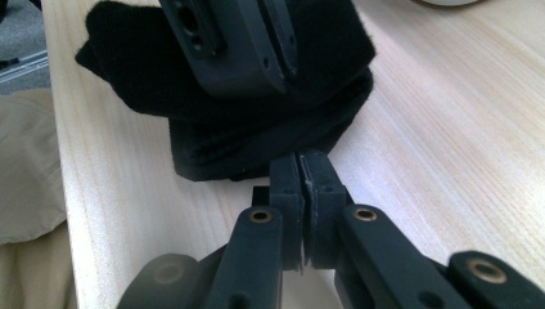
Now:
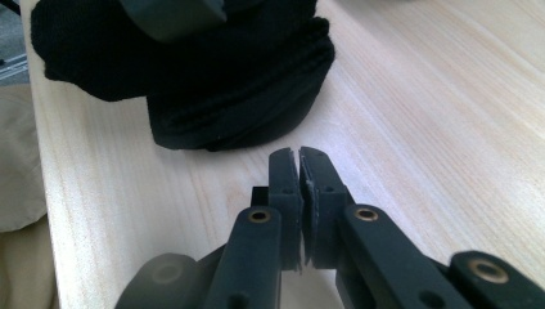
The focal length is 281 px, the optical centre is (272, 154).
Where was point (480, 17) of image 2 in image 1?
[523, 34]
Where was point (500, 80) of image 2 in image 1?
out of view
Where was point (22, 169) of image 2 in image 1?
[38, 176]
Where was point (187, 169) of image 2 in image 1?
[215, 193]
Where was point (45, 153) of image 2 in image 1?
[67, 172]
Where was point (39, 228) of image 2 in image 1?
[53, 237]
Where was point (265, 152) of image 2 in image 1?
hidden
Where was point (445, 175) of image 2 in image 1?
[492, 209]
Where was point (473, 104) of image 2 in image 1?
[520, 131]
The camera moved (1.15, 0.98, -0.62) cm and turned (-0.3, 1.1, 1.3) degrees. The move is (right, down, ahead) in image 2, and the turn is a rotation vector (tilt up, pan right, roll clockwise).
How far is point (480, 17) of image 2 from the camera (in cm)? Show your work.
Same point in image 1: (523, 34)
Lens distortion: small
Without the rotation = (523, 34) rotated by (0.3, -1.1, -1.3) degrees = (511, 29)
Parallax in x = 511 - 480 = 31 px
Pixels from centre = 511 - 272 = 239 px
Depth = (focal length * move right - pixels from centre * move ahead) / parallax = (281 * 1.15 - 239 * (-0.62)) / 31 = (323.15 - (-148.18)) / 31 = 471.33 / 31 = 15.2 cm
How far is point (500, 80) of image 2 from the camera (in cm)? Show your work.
Same point in image 1: out of view, so can't triangulate
Depth by eye ≈ 13.4 cm
